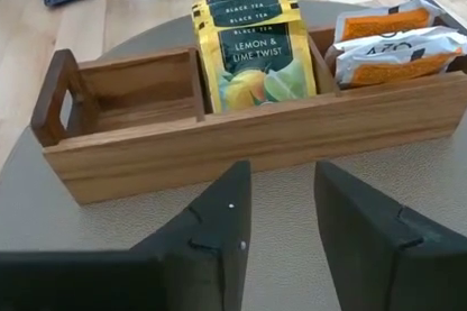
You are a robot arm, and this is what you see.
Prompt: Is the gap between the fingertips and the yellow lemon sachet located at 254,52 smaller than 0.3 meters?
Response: yep

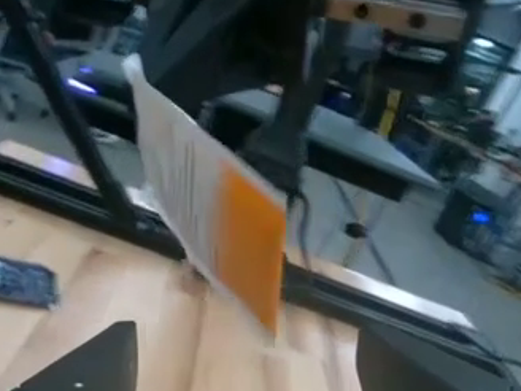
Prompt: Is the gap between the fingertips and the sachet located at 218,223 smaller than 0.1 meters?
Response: yep

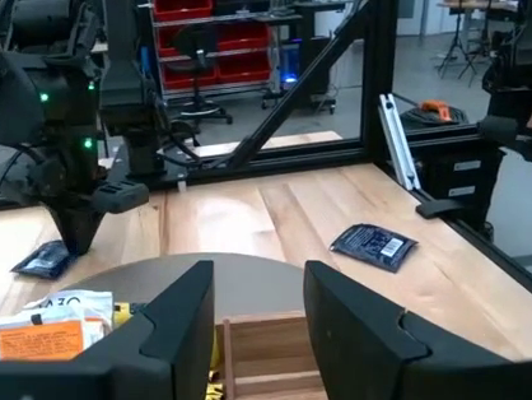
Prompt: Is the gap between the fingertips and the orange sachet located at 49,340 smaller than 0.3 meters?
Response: yep

